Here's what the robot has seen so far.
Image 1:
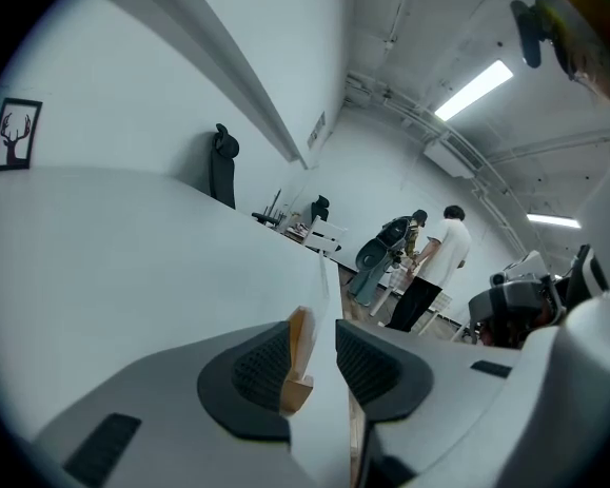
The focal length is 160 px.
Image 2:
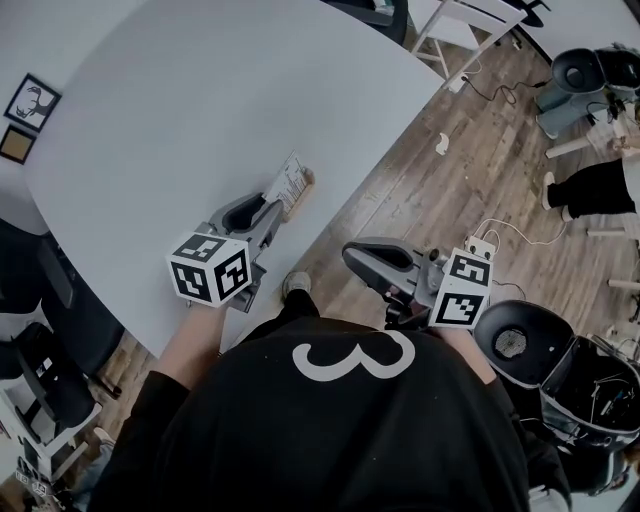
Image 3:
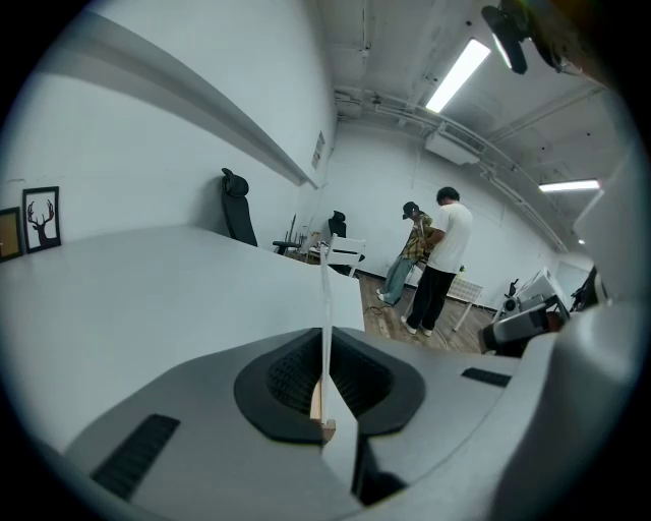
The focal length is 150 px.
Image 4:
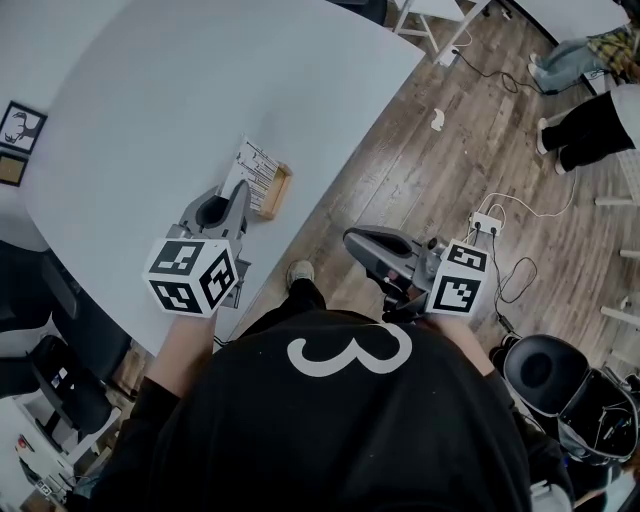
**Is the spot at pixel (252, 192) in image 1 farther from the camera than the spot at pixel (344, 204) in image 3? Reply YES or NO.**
NO

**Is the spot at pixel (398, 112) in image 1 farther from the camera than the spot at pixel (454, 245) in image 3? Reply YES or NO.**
YES

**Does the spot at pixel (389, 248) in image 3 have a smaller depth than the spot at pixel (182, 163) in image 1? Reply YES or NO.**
NO

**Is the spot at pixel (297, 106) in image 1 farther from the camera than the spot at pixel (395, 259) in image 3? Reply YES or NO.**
NO

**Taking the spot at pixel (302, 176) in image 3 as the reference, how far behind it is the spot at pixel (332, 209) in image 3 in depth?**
0.83m

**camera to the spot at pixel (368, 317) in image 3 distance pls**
1.62m

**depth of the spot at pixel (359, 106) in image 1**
2.20m

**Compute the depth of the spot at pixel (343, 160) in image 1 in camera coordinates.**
2.58m

